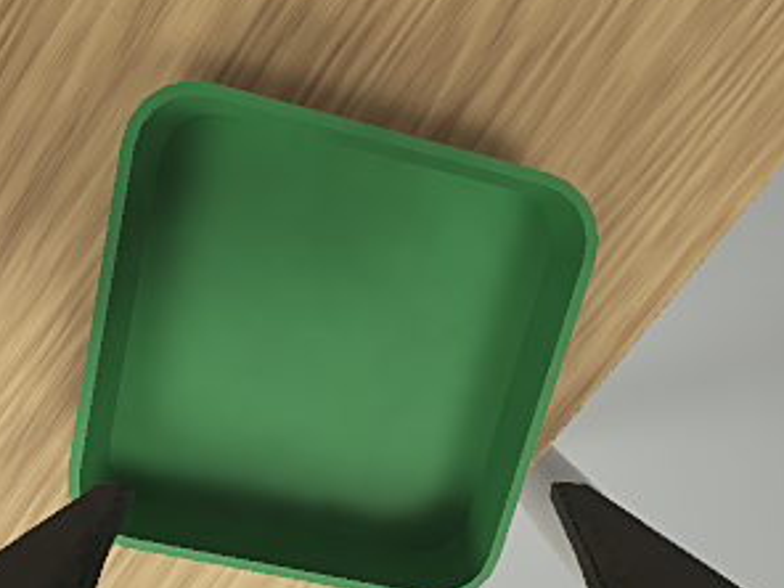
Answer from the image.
The arm's lateral step to align the jaws with the tray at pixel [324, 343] is 6mm left.
To line up with the spot at pixel [287, 441], the gripper must shift left.
Projected onto the approach axis, the distance from the fingertips to the tray comes to 73mm.
The spot at pixel [287, 441] lies ahead of the gripper tips, along the gripper axis, by 62mm.
